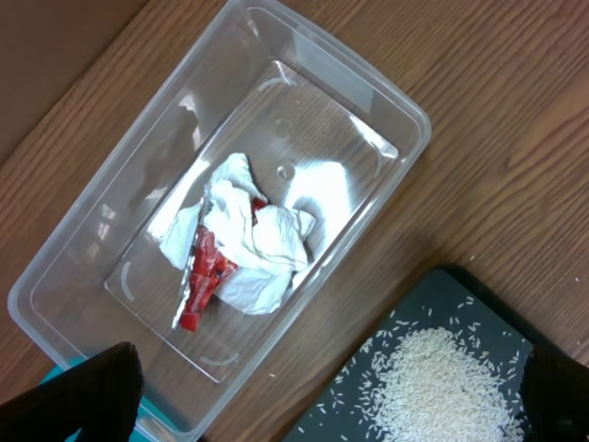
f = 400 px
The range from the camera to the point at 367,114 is 0.36 m.
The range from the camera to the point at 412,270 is 0.37 m.
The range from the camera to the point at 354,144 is 0.38 m.
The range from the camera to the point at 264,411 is 0.39 m.
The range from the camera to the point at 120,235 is 0.41 m.
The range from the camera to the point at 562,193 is 0.35 m.
